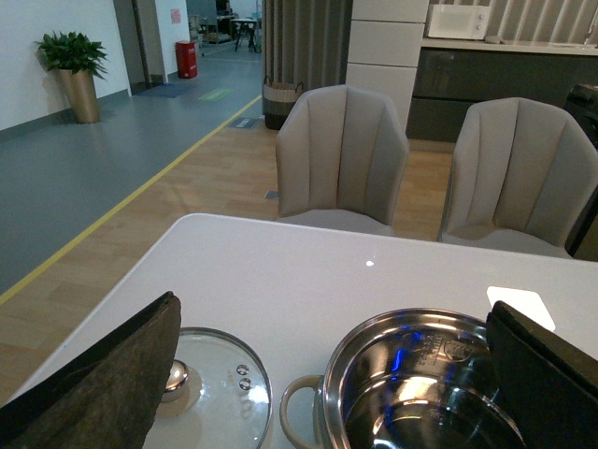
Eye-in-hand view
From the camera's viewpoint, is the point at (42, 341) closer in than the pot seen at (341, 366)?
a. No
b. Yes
a
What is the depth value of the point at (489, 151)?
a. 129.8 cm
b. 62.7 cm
a
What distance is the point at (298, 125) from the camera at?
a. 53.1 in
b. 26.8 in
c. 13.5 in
a
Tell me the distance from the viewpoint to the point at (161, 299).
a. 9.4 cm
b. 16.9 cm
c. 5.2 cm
a
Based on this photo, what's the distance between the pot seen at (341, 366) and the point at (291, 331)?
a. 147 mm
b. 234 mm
b
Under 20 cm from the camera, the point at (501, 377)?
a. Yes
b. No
a
